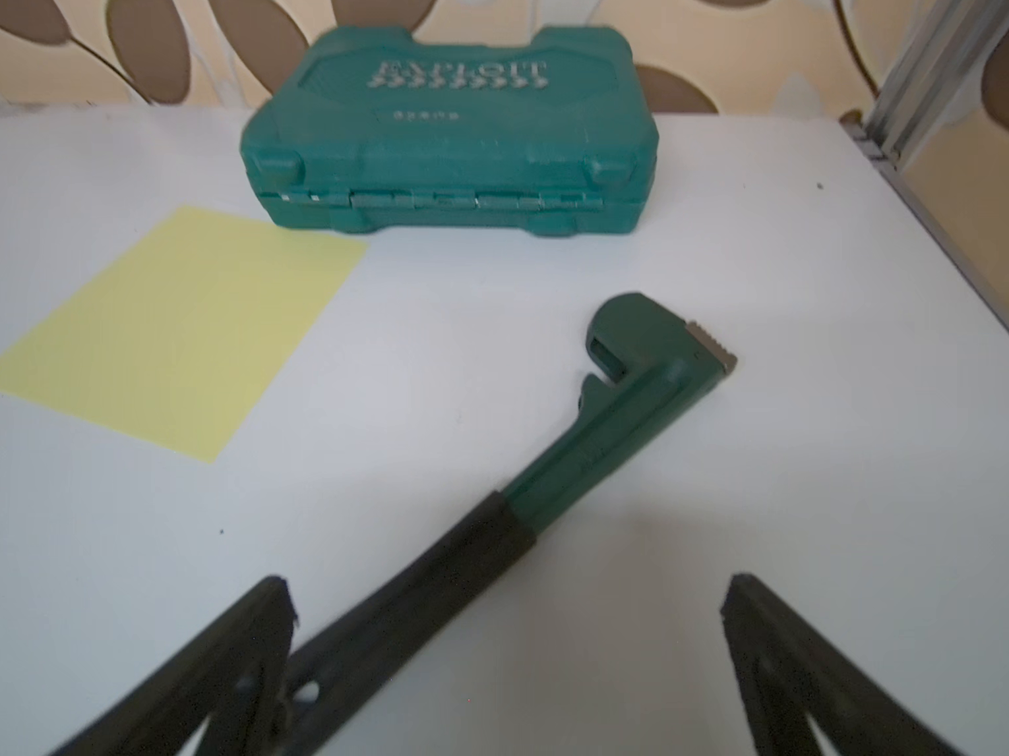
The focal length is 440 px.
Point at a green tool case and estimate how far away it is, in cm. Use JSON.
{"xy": [411, 134], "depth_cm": 25.7}
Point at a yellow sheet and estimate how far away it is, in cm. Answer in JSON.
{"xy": [156, 356], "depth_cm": 22.8}
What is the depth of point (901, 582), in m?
0.164
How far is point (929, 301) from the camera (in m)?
0.255
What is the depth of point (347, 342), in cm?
23.1
